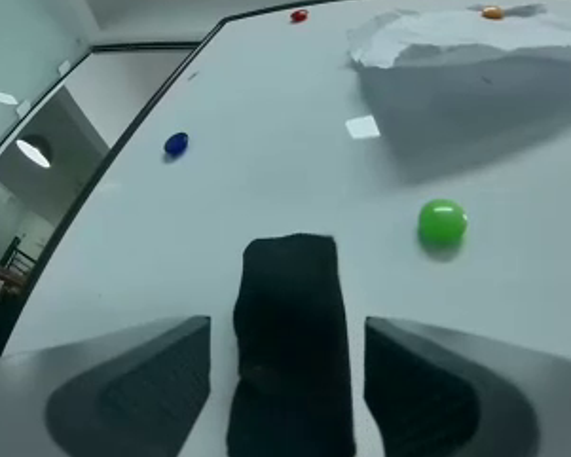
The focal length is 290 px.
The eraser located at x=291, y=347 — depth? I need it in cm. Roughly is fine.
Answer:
About 13cm.
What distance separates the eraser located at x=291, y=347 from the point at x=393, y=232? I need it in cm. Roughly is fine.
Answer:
Approximately 10cm.
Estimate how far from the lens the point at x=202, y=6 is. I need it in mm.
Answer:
Around 1086mm.
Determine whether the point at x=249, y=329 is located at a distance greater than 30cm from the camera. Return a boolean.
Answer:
false
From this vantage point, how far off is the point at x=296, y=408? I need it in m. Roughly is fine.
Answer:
Estimated at 0.12m.
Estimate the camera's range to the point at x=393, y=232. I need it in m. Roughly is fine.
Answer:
Somewhere near 0.18m.
